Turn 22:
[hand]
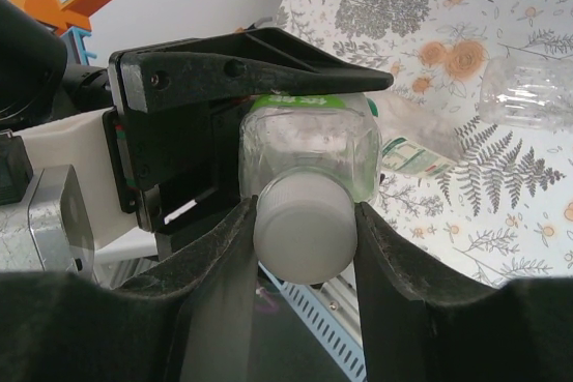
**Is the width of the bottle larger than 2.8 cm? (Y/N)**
Y

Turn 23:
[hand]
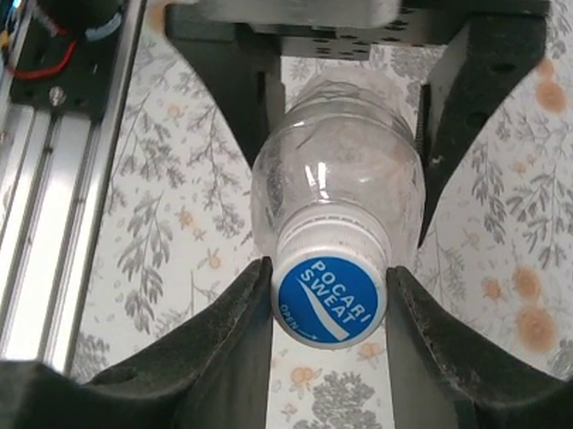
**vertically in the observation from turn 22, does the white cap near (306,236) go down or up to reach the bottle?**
Up

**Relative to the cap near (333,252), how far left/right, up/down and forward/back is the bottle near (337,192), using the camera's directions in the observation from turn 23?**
Right: 0.1 cm, up: 1.5 cm, forward: 2.9 cm

